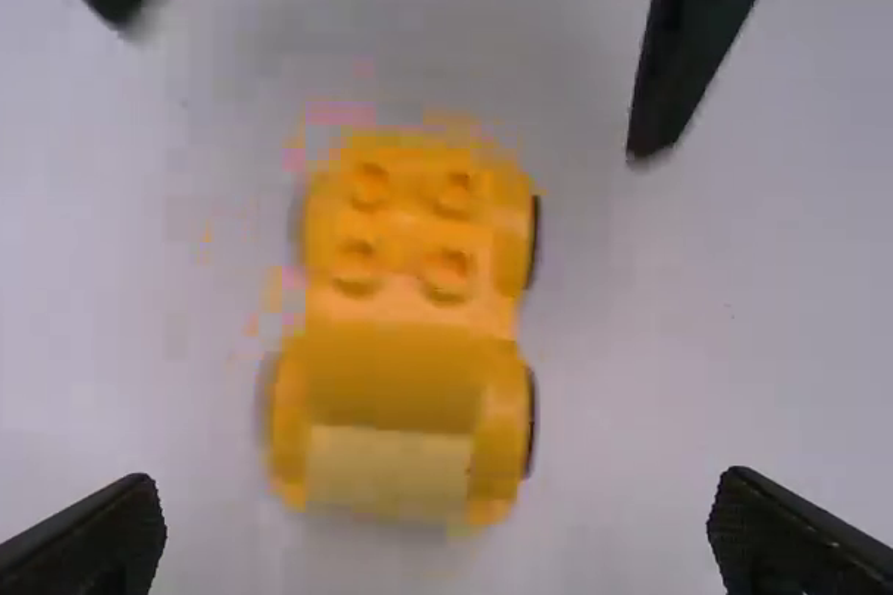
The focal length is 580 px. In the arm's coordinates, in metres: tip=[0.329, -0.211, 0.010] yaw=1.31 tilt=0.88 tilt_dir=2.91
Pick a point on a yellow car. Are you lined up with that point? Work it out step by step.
Yellow car: pixel (401, 406)
Going straight down, the gripper lands at: (441, 509)
Offset right in the image ~ -0.007 m
Offset up in the image ~ 0.017 m
Image right, in the arm's axes = (cos(yaw), sin(yaw)) = (cos(1.31), sin(1.31)) = (0.258, 0.966)
Image up, in the arm's axes = (-sin(yaw), cos(yaw)) = (-0.966, 0.258)
Move = offset right * image right + offset up * image up = -0.007 * (0.258, 0.966) + 0.017 * (-0.966, 0.258) = (-0.018, -0.002) m
Target = tip + move = (0.329, -0.211) + (-0.018, -0.002) = (0.311, -0.213) m
Length of the move = sqrt((-0.018)**2 + (-0.002)**2) = 0.018 m
Lined up (within 0.02 m)? 0.018 < 0.02, so yes
